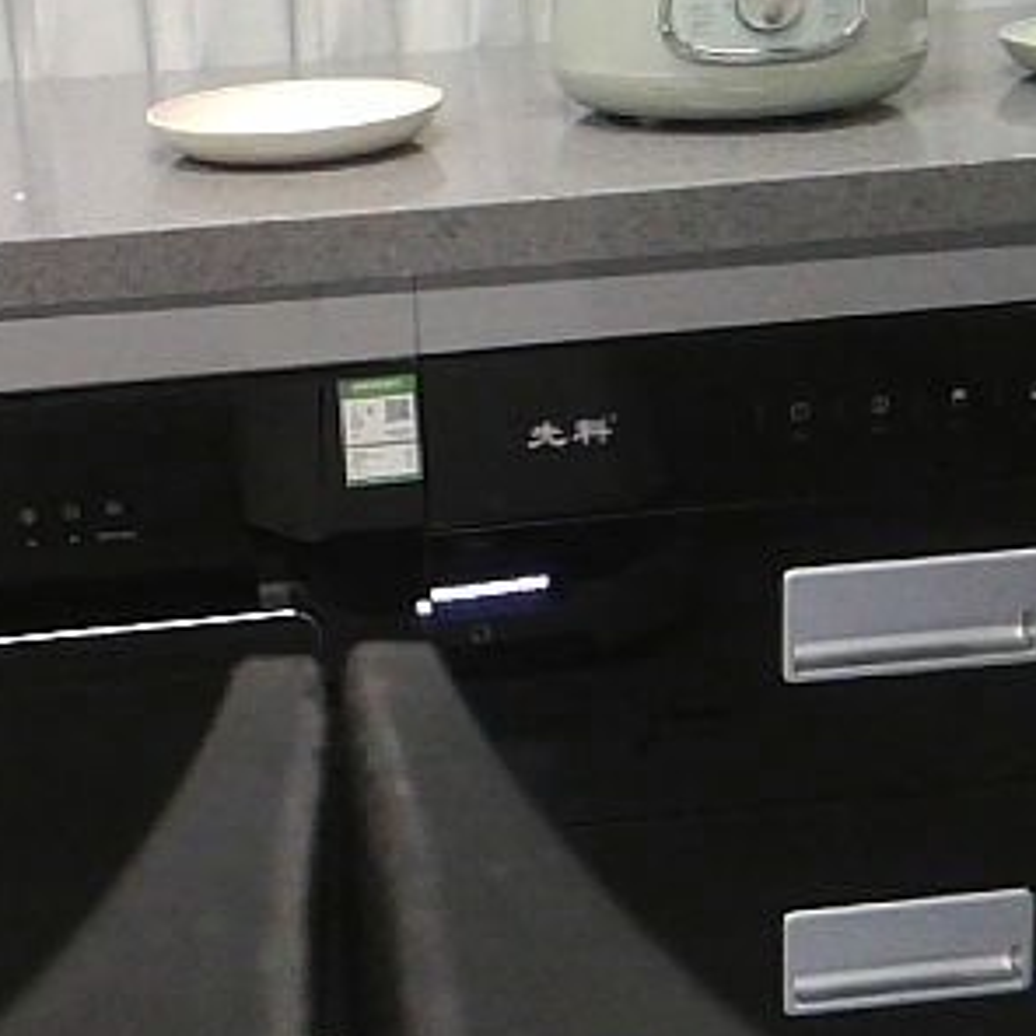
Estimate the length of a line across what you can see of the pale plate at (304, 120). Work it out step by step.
Actual size: about 17.2 cm
Endpoints: (159, 131), (432, 112)
Size in the image = sqrt((432 - 159)^2 + (131 - 112)^2) = 274 px
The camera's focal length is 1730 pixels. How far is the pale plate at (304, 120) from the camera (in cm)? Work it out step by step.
Distance = focal length * actual size / size in the image = 1730 * 17.2 / 274 = 108.6 cm
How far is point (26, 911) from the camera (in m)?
1.062
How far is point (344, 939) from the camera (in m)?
0.110
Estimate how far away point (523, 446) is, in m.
1.010
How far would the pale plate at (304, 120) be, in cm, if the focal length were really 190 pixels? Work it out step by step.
Distance = focal length * actual size / size in the image = 190 * 17.2 / 274 = 11.9 cm
